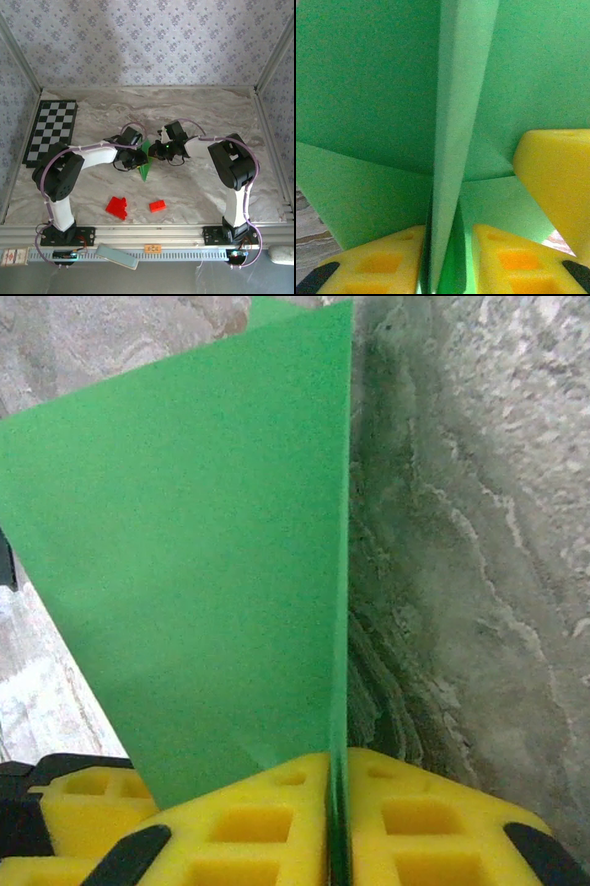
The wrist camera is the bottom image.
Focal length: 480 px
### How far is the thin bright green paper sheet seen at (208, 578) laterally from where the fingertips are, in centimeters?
2.8 centimeters left

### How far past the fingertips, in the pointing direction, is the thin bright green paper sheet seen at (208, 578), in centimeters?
2.5 centimeters

